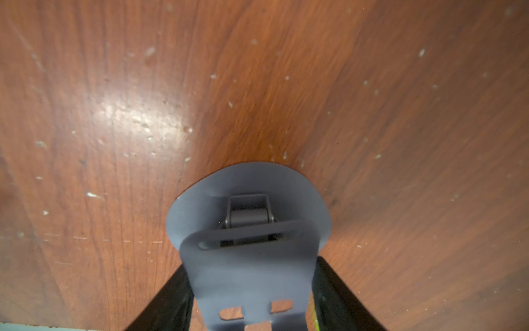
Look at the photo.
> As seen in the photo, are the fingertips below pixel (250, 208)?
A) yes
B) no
A) yes
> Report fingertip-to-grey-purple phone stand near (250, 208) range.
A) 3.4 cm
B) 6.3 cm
A) 3.4 cm
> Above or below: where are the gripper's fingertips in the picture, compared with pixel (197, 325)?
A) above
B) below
A) above
